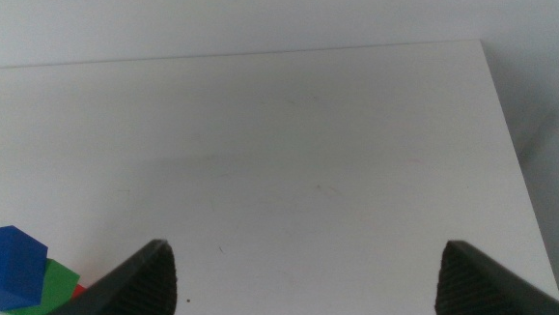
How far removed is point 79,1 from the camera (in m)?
0.57

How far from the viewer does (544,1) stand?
1.846 ft

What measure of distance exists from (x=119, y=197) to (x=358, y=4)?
0.39m

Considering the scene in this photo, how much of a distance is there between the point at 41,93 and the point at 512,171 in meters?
0.63

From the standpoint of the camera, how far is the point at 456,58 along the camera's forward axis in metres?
0.60

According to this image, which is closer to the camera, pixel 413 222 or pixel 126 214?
pixel 413 222

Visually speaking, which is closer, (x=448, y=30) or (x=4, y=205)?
(x=4, y=205)

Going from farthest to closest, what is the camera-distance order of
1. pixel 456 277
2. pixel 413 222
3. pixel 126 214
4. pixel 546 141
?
1. pixel 546 141
2. pixel 126 214
3. pixel 413 222
4. pixel 456 277

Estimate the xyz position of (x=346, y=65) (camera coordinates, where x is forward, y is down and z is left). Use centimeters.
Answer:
(60.9, -12.9, -9.3)

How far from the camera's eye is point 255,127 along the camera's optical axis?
567mm

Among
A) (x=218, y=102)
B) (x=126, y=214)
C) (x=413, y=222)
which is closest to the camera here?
(x=413, y=222)

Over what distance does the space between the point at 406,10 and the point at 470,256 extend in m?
0.53

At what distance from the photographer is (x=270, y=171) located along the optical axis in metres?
0.53

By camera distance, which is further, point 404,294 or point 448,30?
point 448,30

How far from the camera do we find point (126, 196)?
1.738 ft

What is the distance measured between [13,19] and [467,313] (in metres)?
0.68

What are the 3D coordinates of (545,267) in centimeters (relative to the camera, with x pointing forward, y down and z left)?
(44.0, 11.0, -26.7)

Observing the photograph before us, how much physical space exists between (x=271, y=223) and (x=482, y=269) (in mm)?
404

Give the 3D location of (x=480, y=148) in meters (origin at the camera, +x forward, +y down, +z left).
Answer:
(0.520, -0.011, -0.239)

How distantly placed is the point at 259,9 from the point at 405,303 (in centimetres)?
39.6

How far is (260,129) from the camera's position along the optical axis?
563mm

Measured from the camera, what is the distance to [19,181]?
1.819 ft

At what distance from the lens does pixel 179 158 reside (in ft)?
1.81
